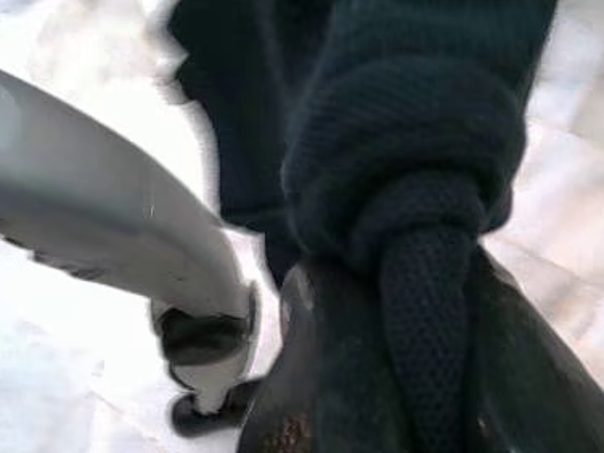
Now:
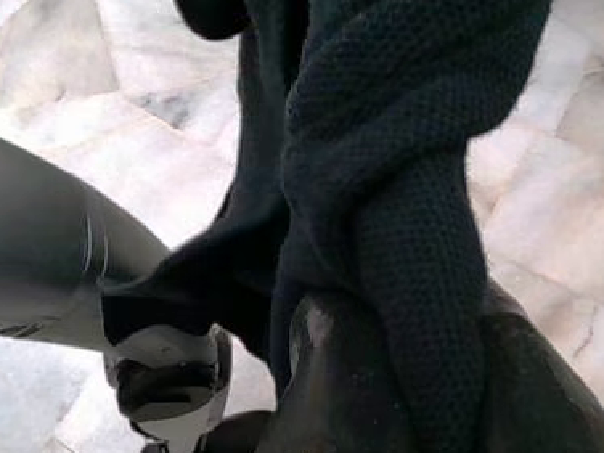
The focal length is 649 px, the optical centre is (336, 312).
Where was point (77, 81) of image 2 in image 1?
[122, 67]
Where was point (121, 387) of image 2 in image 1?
[164, 335]
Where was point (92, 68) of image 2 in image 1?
[135, 55]
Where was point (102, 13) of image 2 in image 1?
[145, 3]
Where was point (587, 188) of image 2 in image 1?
[595, 181]
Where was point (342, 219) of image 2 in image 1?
on the gripper
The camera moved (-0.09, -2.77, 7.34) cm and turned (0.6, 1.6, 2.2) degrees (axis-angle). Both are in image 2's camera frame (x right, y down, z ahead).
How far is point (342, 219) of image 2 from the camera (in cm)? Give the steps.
Match in image 1: it moves with the camera, so can't triangulate
Depth ≈ 6.6 cm
